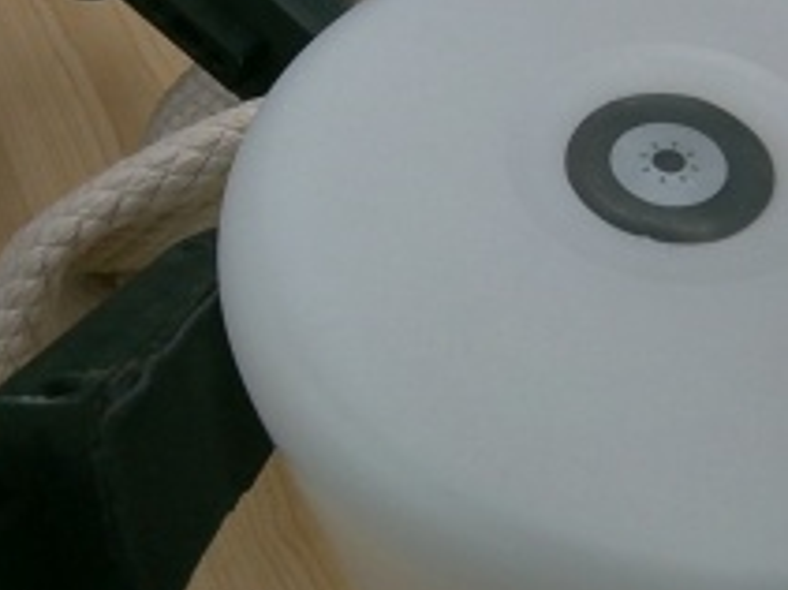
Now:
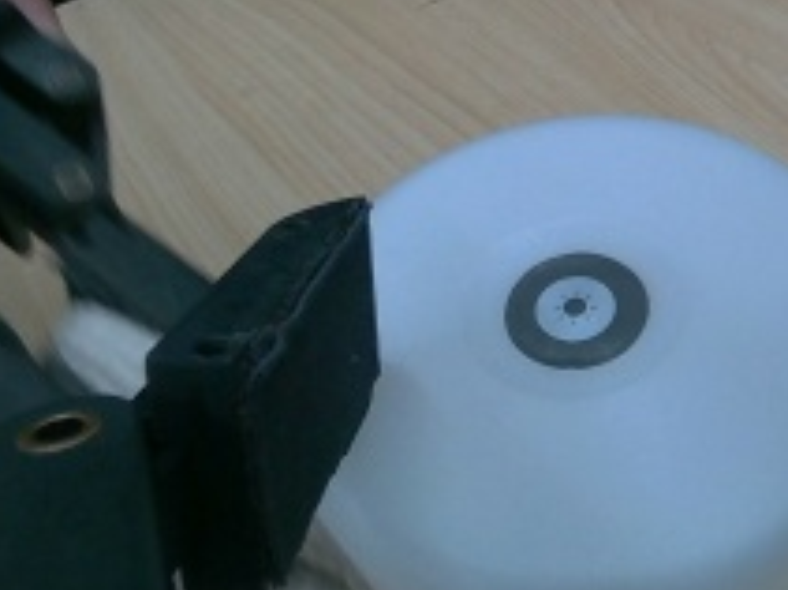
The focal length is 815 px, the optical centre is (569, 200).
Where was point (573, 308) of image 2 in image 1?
moved
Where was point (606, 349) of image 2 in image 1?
moved
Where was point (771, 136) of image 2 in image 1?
out of view
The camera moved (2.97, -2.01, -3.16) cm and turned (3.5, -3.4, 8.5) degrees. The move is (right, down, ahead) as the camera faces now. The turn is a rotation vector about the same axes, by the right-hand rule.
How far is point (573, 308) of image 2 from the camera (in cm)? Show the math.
Same point in image 1: it moved, so can't triangulate
Estimated depth ≈ 11.7 cm
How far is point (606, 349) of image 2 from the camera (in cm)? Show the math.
Same point in image 1: it moved, so can't triangulate
Estimated depth ≈ 11.2 cm
